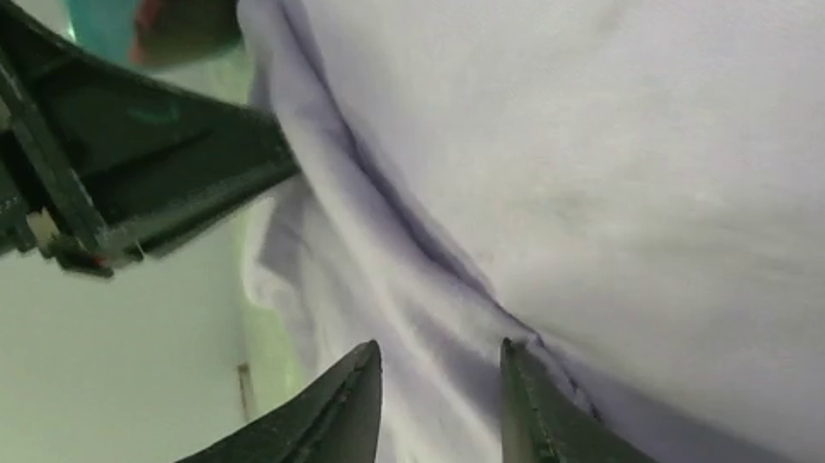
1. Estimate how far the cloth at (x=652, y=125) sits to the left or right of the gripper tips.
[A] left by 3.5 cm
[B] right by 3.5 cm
B
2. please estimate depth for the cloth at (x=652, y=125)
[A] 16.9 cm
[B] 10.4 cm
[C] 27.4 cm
B
